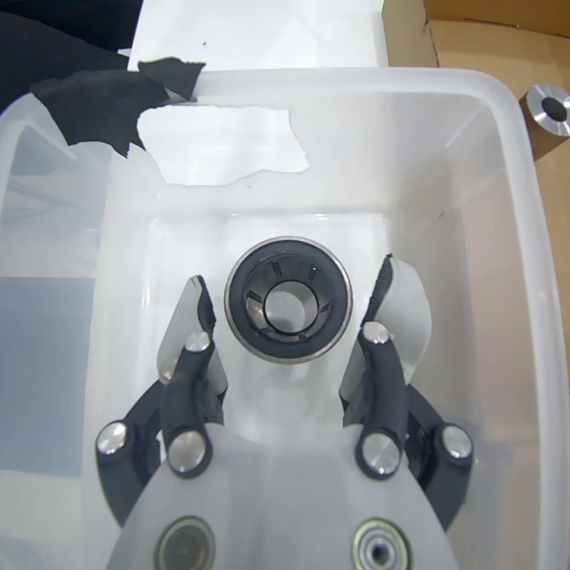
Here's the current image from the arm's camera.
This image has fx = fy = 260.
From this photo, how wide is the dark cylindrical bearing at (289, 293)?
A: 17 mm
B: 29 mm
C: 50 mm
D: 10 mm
C
